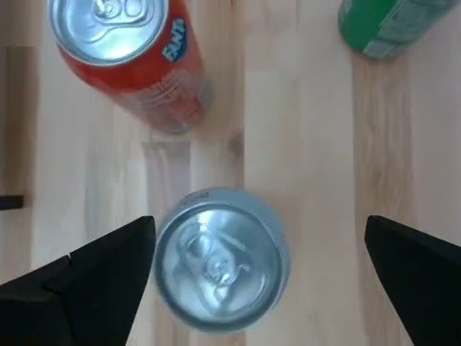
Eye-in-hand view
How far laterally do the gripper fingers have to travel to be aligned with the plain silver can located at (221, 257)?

1.4 centimeters left, approximately.

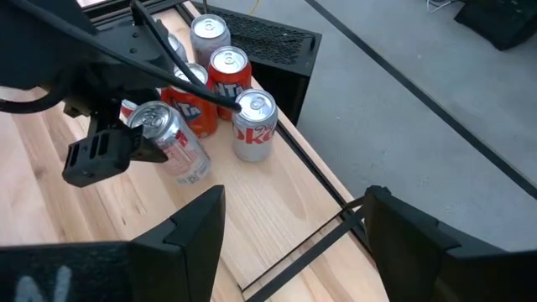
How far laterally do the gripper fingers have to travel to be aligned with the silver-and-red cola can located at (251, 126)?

4.0 centimeters left, approximately.

